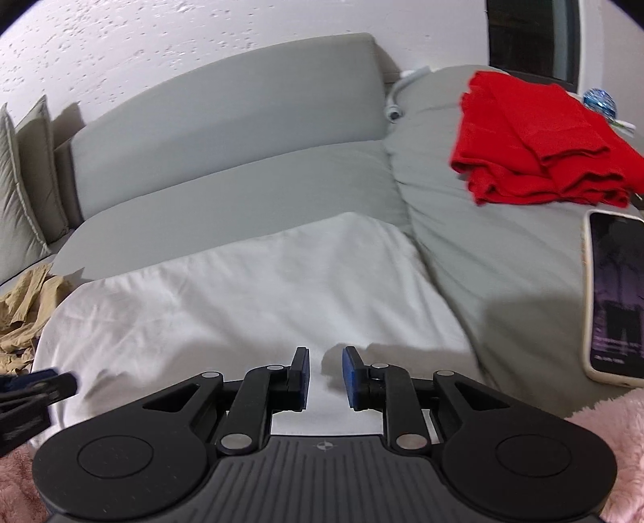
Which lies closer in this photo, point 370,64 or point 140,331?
point 140,331

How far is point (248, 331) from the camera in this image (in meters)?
0.218

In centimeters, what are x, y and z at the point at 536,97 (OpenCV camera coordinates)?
(27.3, -23.9, 26.2)

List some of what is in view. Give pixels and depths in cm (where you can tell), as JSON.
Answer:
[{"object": "phone", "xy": [616, 297]}, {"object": "folded red garment", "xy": [535, 148], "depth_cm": 22.1}]

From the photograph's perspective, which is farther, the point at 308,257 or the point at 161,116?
the point at 161,116

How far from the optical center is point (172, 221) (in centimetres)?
44.0

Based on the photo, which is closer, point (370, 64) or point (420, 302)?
point (420, 302)

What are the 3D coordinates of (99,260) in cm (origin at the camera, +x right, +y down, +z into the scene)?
(-40.3, -3.7, 41.5)

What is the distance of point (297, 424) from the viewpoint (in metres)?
0.159

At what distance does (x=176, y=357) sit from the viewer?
0.680ft

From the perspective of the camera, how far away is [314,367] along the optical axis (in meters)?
0.182

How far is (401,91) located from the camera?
0.556 metres

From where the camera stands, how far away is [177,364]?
7.97 inches

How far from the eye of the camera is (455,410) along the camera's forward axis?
0.066 meters

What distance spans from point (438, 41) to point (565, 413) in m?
0.829

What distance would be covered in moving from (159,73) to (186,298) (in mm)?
727

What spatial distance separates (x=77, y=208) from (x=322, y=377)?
921 mm

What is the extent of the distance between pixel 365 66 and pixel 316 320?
1.849 ft
